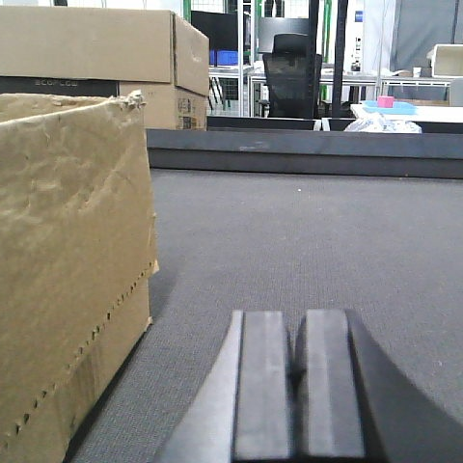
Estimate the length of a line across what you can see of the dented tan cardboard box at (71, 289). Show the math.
Actual span ≈ 24.7 cm
Edge pixels: (71, 97), (71, 439)
Span in the image = 439 - 97 = 342 px
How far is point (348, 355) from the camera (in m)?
0.097
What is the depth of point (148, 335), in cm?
40.3
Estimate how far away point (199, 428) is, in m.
0.079
